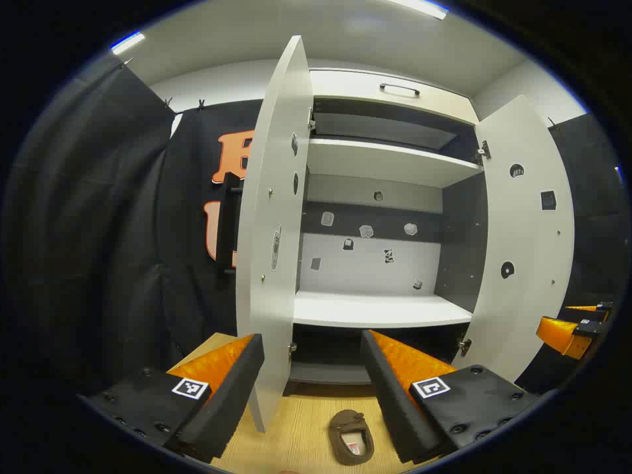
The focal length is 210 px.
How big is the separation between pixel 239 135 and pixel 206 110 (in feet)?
1.44

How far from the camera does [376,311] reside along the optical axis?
46.8cm

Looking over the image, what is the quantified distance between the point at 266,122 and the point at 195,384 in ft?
0.76

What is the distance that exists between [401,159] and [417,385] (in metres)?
0.58

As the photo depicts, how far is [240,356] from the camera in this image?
0.10 meters

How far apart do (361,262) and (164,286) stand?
41.10 inches

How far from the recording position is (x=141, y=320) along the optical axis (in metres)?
0.71

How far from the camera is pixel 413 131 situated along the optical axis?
62.5cm

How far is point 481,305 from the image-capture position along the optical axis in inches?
14.19

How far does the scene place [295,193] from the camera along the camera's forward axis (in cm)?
34.8

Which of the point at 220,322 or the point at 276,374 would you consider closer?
the point at 276,374

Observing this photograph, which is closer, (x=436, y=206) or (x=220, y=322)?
(x=436, y=206)

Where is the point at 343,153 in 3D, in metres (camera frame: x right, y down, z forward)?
(0.074, -0.255, 0.521)

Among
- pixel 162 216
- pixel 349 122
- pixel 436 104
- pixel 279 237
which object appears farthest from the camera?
pixel 162 216

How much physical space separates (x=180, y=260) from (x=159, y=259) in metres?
0.13

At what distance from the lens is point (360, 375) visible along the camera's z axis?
438 mm

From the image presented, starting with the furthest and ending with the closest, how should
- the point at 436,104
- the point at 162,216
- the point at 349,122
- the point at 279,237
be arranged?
the point at 162,216, the point at 349,122, the point at 436,104, the point at 279,237

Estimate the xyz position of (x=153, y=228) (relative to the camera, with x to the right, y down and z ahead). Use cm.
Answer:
(-85.8, -5.5, 87.6)

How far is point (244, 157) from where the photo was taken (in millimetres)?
999

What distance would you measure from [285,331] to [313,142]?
483mm

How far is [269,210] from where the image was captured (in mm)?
214

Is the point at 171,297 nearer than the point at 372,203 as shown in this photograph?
No

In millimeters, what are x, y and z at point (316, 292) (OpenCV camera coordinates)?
(1, 195, 630)
